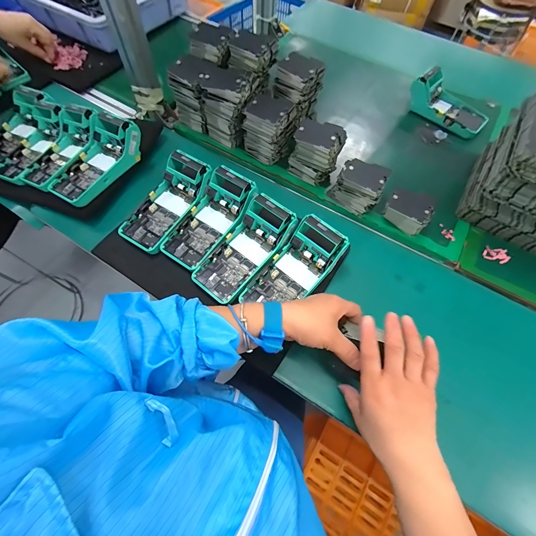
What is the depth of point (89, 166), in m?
0.458
